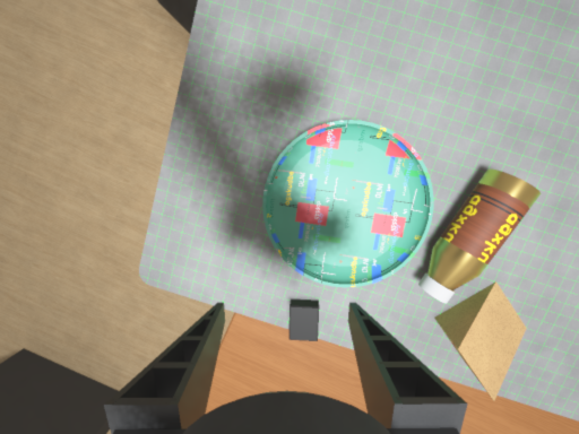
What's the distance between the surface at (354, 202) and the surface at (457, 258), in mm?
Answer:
104
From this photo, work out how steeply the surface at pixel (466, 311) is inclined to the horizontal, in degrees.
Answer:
90
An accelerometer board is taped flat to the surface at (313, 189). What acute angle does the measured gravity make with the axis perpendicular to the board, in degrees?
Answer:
0
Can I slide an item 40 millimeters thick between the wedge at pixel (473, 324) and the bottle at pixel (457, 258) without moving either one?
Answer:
nope
